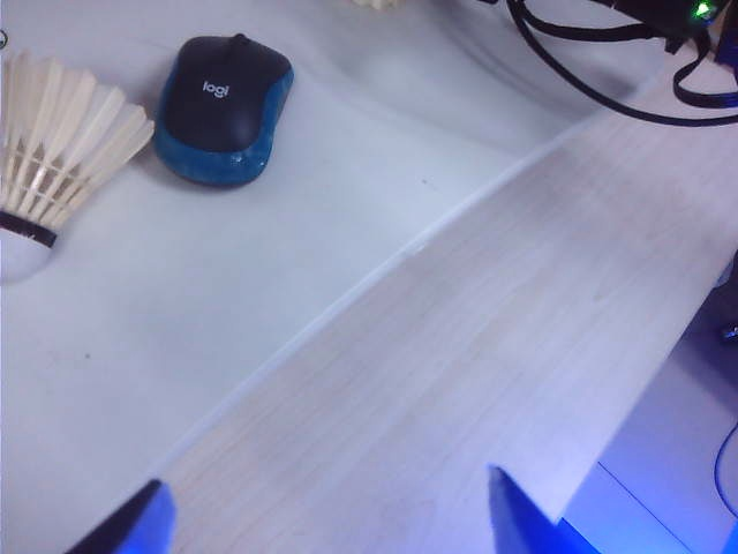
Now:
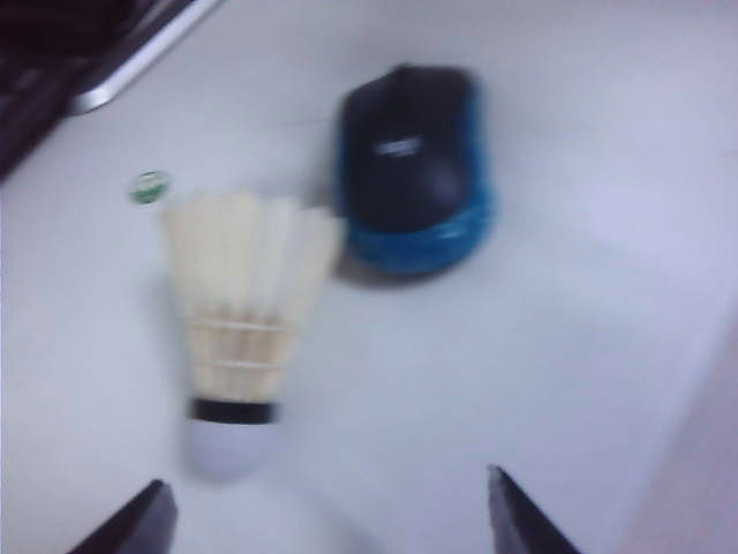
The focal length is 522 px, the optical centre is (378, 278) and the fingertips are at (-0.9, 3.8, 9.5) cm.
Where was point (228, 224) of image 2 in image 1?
[65, 90]
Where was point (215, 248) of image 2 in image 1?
[47, 104]
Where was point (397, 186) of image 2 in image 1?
[205, 115]
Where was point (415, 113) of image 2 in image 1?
[236, 72]
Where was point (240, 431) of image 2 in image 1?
[28, 244]
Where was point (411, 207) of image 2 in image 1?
[210, 134]
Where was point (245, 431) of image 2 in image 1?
[32, 245]
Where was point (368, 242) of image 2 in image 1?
[168, 145]
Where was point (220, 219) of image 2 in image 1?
[60, 84]
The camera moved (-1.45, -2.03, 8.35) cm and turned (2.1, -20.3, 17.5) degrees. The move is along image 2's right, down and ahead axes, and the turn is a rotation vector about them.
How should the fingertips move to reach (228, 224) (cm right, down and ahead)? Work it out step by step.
Same point in image 1: (65, 90)
Lens distortion: small
With the camera's turn undone = (65, 90) rotated by (-2.1, 20.3, -17.5) degrees = (248, 197)
Shift in y = 197 - 224 = -27 px
Pixels from centre = 197 - 278 = -81 px
Depth = (focal length * move down - pixels from centre * move ahead) / shift = (522 * (-2.03) - (-81) * 8.35) / (-27) = (-1059.66 - (-676.35)) / (-27) = -383.31 / (-27) = 14.2 cm
Right of the camera = (x - centre x) * depth / focal length = (228 - 378) * 14.2 / 522 = -4.1 cm
Down from the camera = (y - centre y) * depth / focal length = (224 - 278) * 14.2 / 522 = -1.5 cm
From the fingertips = (right, down, depth) - fingertips = (-4.1, -1.5, 14.2) - (-0.9, 3.8, 9.5) = (-3.2, -5.3, 4.7) cm
Would the fingertips close on that exact spot? no
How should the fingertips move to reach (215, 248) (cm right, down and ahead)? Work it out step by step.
Same point in image 1: (47, 104)
Lens distortion: small
With the camera's turn undone = (47, 104) rotated by (-2.1, 20.3, -17.5) degrees = (239, 214)
Shift in y = 214 - 248 = -34 px
Pixels from centre = 214 - 278 = -64 px
Depth = (focal length * move down - pixels from centre * move ahead) / shift = (522 * (-2.03) - (-64) * 8.35) / (-34) = (-1059.66 - (-534.4)) / (-34) = -525.26 / (-34) = 15.4 cm
Right of the camera = (x - centre x) * depth / focal length = (215 - 378) * 15.4 / 522 = -4.8 cm
Down from the camera = (y - centre y) * depth / focal length = (248 - 278) * 15.4 / 522 = -0.9 cm
From the fingertips = (right, down, depth) - fingertips = (-4.8, -0.9, 15.4) - (-0.9, 3.8, 9.5) = (-3.9, -4.7, 5.9) cm
Would the fingertips close on that exact spot? no
